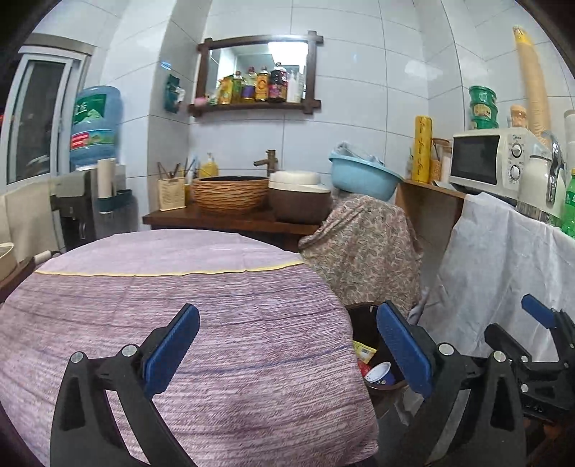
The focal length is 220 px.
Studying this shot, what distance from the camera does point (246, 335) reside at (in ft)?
0.92

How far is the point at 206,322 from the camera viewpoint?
0.958ft

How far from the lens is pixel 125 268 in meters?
0.39

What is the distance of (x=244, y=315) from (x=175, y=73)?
4.092ft

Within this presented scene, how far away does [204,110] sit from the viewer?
103.4 centimetres

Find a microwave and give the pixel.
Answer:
(488,162)

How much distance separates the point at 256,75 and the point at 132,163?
79.2cm

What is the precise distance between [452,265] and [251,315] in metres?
0.64

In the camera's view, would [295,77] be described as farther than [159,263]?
Yes

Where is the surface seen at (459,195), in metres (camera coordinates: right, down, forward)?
(0.604, -0.159, 0.595)

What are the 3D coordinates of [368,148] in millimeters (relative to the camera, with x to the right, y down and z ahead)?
(450, -518, 1108)

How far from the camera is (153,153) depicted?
847mm

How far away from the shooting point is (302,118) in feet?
3.54

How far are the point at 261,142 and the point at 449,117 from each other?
3.456ft

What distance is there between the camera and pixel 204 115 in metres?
1.09

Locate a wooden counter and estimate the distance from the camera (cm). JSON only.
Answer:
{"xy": [222, 219], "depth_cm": 82.1}

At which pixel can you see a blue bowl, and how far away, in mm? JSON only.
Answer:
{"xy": [363, 175], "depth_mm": 808}

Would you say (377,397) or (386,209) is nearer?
(377,397)

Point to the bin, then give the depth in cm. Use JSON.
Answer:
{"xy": [363, 316], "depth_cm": 61.3}

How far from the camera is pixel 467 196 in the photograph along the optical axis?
1.800ft

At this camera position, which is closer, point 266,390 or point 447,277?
point 266,390

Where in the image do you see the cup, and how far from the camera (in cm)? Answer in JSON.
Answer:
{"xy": [378, 373], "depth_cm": 51.9}
